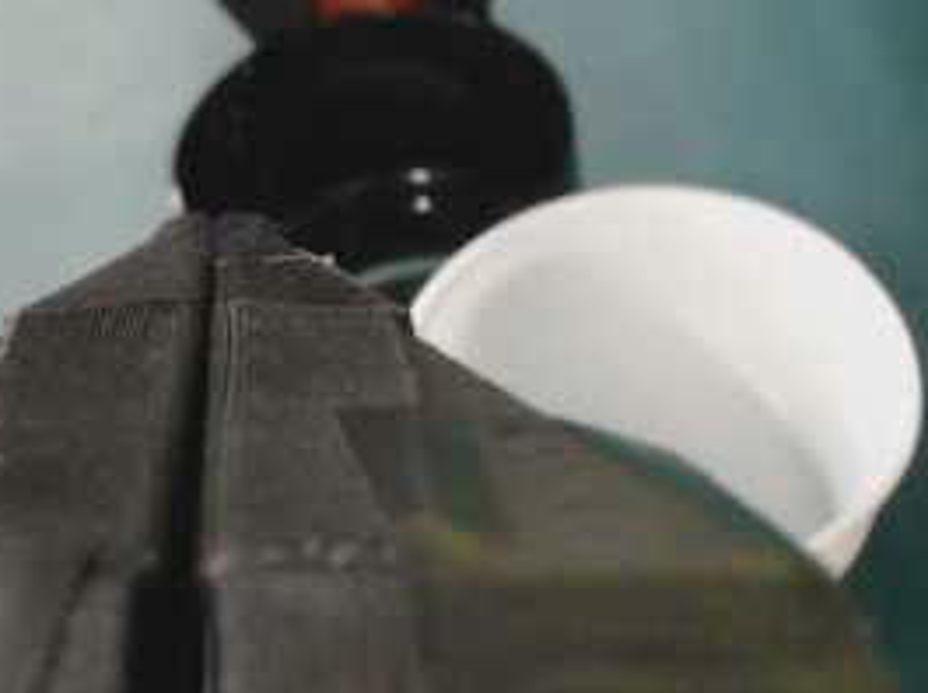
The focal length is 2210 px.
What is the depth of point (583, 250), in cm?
37.3
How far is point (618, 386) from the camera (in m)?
0.38
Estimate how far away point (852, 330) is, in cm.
34.6
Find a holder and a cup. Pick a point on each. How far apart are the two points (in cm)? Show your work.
Holder: pixel (372, 145), depth ~ 44.0 cm
Cup: pixel (670, 355), depth ~ 37.9 cm
Offset in the image plane ~ 6.4 cm
Depth offset = 44.0 - 37.9 = 6.1 cm
Total distance = sqrt(offset in the image plane**2 + depth offset**2) = sqrt(6.4**2 + 6.1**2) = 8.8 cm
